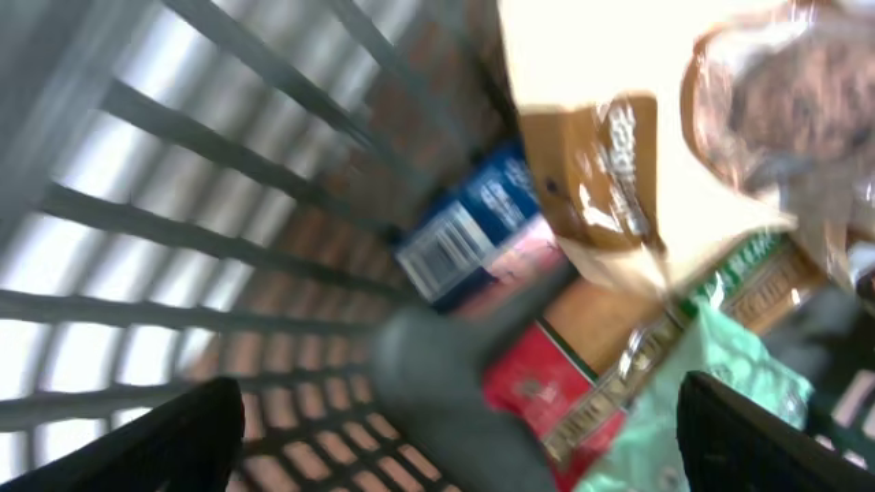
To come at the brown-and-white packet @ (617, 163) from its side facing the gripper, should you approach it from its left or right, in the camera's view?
Left.

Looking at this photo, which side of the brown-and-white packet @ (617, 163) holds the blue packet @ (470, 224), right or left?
Left.

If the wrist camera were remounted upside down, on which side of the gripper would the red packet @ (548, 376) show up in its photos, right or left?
Left.

